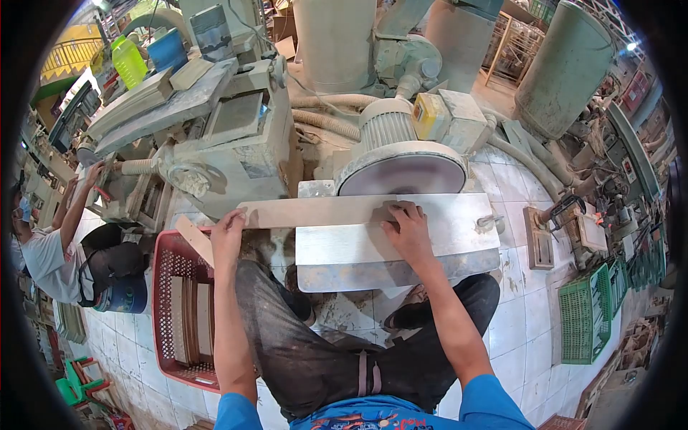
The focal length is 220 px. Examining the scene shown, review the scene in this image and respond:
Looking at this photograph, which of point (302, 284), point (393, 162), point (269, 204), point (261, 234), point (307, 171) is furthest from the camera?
point (307, 171)

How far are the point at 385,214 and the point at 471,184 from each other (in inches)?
11.07

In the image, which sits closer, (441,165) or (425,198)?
(441,165)

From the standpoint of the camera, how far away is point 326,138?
48.72 inches

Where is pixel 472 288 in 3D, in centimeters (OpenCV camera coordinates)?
(30.5, 18.4, 45.7)

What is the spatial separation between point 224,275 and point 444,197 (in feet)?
1.705

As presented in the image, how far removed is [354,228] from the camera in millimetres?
470

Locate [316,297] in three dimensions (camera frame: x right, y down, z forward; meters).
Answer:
(-0.139, 0.364, 0.910)

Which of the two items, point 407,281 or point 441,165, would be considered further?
point 407,281

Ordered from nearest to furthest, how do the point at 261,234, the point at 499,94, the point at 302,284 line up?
the point at 302,284, the point at 261,234, the point at 499,94

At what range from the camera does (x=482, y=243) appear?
1.529 feet

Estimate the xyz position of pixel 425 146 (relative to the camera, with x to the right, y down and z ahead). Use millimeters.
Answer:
(137, -121, 367)

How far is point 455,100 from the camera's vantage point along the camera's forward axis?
0.405 meters

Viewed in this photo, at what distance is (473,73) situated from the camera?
118.2cm

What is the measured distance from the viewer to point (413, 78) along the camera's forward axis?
106.7 cm

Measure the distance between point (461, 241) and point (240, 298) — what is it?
516 millimetres

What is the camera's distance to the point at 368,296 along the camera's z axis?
2.982 feet

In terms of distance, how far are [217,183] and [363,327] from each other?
81.0cm

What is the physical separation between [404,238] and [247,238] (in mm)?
846

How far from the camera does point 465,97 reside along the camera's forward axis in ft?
1.360

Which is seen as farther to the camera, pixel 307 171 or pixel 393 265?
pixel 307 171

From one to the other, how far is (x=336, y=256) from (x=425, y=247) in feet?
0.593

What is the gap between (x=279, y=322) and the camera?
42.7cm
